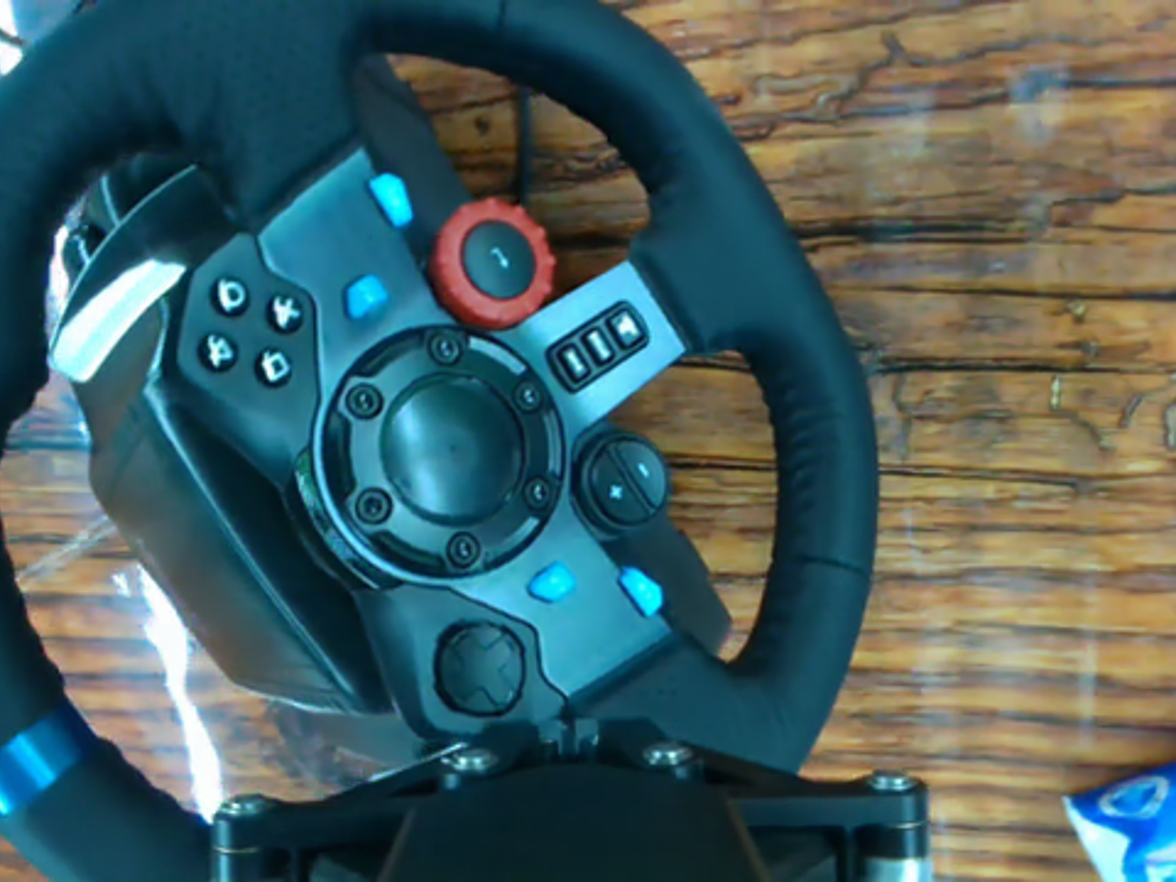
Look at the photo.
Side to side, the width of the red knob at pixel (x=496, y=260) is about 3.4 centimeters.
